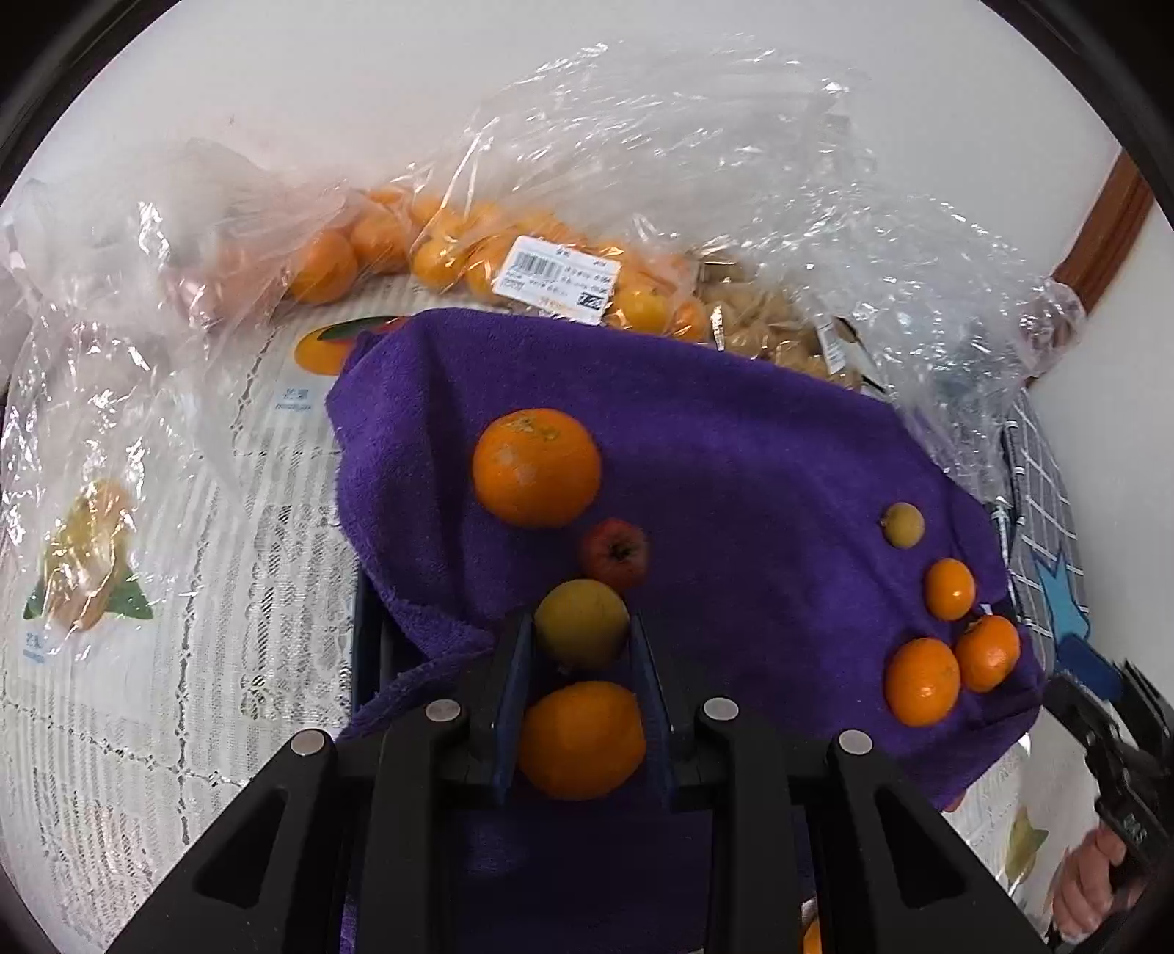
Input: Which one is less deep in the scene, the purple towel seen at column 734, row 454 or the yellow fruit seen at column 580, row 624?
Output: yellow fruit
Input: Quick one: is the yellow fruit seen at column 580, row 624 under 4 cm wide?
Output: Yes
Input: Estimate depth: the fruit bag seen at column 470, row 242. Answer in cm. Roughly is fine. Number only.
Output: 20
Input: What's the distance to the barcode sticker seen at column 559, row 279 from the camera position? Answer in cm. Roughly is fine. Number only.
Output: 21
